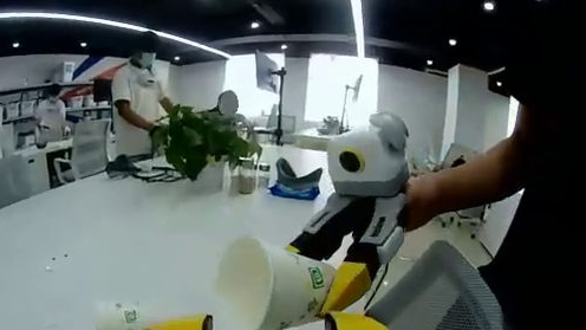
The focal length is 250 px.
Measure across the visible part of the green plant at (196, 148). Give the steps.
Physical size ≈ 25.7 cm
Endpoints: (175, 168), (229, 118)
Apparent size = √((229 - 175)² + (168 - 118)²) = 74 px
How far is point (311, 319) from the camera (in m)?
0.166
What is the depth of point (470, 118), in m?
3.398
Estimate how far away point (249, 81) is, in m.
5.595
